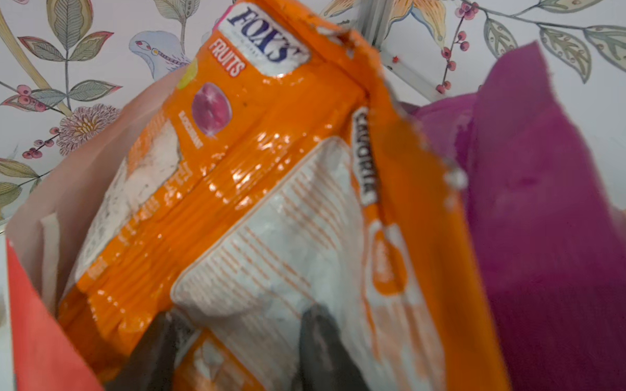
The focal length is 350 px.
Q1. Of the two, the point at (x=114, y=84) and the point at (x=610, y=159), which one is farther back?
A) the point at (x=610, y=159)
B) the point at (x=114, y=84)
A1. A

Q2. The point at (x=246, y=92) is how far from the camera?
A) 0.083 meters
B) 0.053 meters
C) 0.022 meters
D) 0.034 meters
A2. A

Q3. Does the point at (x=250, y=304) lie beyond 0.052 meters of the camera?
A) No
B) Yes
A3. B

